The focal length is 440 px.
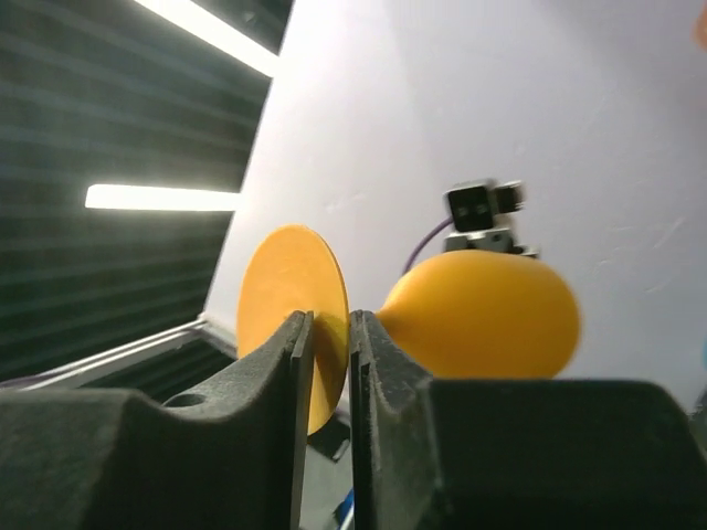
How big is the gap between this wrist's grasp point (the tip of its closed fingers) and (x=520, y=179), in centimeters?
70.7

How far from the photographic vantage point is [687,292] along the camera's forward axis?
69.1 centimetres

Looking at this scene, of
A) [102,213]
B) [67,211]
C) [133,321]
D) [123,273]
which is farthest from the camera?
[133,321]

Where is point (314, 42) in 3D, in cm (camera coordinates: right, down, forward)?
(-8.1, -45.7, 87.1)

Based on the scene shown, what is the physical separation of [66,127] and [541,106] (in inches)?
73.07

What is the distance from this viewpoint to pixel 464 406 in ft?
0.12

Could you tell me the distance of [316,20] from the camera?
863mm

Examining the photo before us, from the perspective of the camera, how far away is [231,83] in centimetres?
253.0

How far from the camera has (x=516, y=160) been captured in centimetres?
76.2

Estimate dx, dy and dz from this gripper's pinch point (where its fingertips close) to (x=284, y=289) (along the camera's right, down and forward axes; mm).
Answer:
(-19, -9, 18)

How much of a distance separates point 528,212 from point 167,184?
7.018ft

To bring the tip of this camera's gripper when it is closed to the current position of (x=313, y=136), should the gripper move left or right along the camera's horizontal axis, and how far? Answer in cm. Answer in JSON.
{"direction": "left", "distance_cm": 7.7}

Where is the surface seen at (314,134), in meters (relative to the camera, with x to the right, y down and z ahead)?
(-0.083, -0.279, 0.899)

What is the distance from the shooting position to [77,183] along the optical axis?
6.282ft

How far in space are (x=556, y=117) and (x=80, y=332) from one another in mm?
2409

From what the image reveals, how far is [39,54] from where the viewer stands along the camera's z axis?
1588 mm

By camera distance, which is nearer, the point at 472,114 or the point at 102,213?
the point at 472,114

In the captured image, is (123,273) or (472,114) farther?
(123,273)

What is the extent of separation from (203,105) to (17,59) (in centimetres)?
95.5

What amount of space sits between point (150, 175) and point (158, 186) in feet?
0.31

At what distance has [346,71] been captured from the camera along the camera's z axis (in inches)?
33.66

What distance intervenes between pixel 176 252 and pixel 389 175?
2.17 m

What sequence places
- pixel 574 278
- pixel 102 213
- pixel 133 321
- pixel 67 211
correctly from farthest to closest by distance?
pixel 133 321
pixel 102 213
pixel 67 211
pixel 574 278

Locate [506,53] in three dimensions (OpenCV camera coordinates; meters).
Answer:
(0.263, -0.372, 0.744)

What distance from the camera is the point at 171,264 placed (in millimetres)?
2681

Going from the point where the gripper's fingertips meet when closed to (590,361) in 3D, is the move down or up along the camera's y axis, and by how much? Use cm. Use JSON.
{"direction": "down", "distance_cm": 14.7}

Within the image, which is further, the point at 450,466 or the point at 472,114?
the point at 472,114
